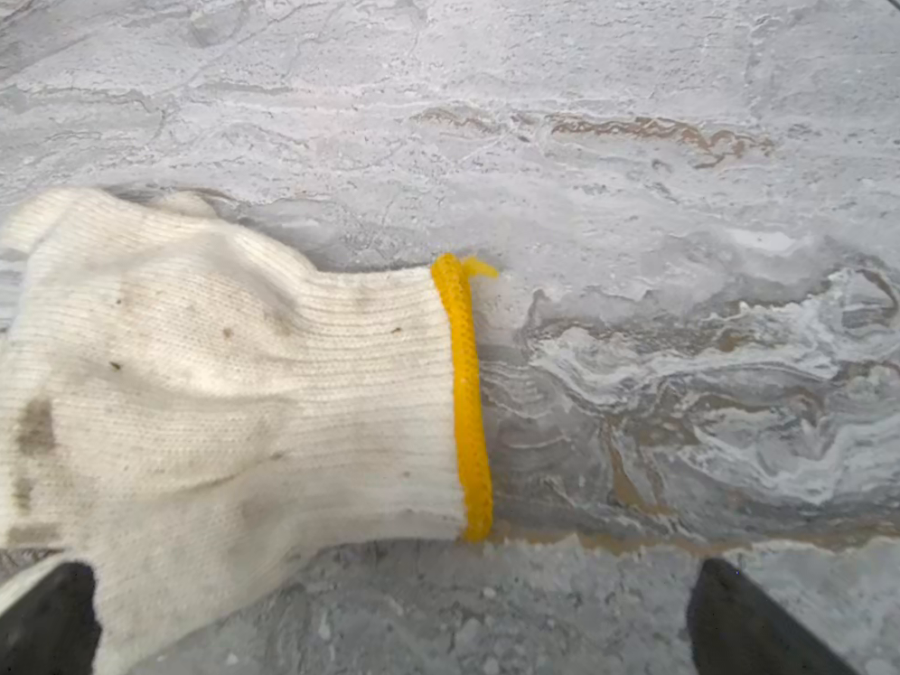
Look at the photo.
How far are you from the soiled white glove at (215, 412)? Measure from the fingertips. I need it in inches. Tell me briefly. The distance from the fingertips to the soiled white glove at (215, 412) is 3.1 in.
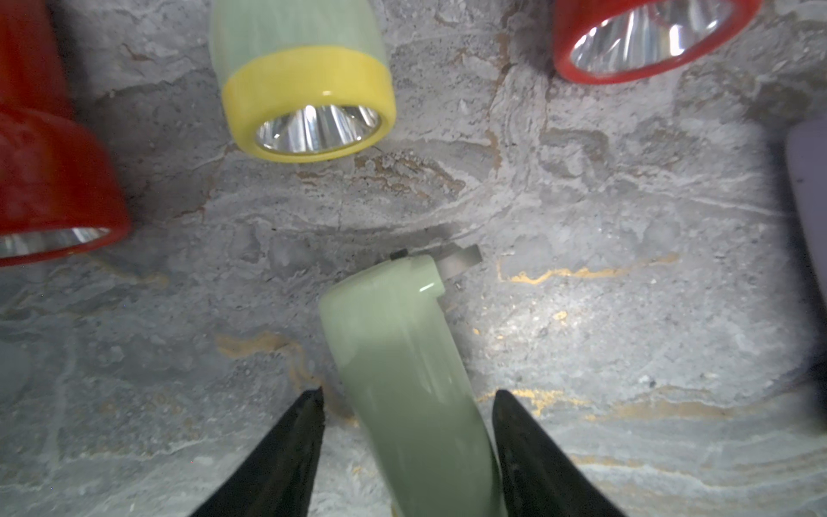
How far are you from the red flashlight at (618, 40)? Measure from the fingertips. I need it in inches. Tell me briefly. The distance from the fingertips to the red flashlight at (618, 40) is 4.8 in.
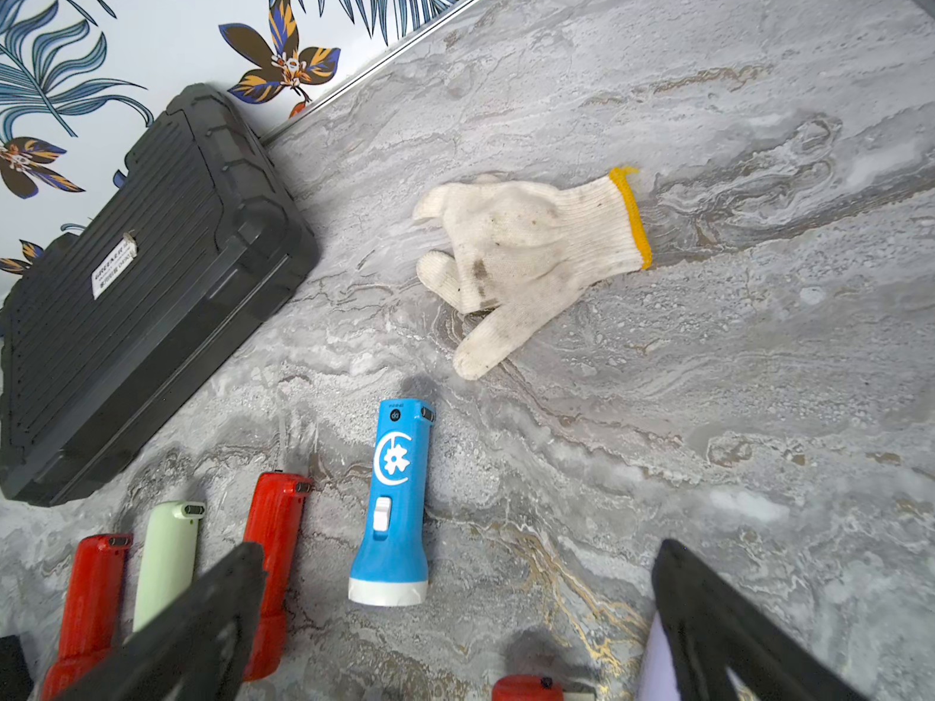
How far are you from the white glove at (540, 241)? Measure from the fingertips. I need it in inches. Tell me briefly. The distance from the fingertips to the white glove at (540, 241) is 8.8 in.
